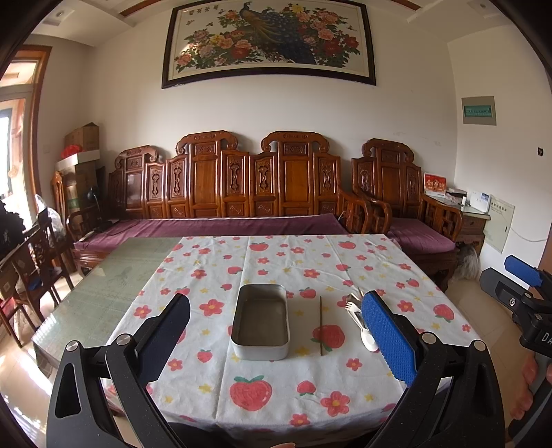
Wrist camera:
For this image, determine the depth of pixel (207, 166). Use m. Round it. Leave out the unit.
1.5
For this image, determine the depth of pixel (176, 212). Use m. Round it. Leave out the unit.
1.6
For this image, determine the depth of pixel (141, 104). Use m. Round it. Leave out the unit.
1.4
